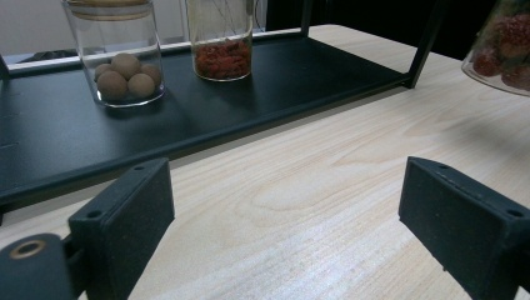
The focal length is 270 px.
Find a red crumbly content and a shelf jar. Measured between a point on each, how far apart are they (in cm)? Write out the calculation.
Red crumbly content: at (221, 59), depth ≈ 27.4 cm
Shelf jar: at (219, 18), depth ≈ 25.0 cm
Gap across the image ≈ 3.1 cm
Depth gap = 27.4 − 25.0 = 2.4 cm
Total distance = √(gap across the image² + depth gap²) = √(3.1² + 2.4²) = 3.9 cm
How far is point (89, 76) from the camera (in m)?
0.222
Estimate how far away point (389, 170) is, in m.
0.198
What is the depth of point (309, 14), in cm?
42.3
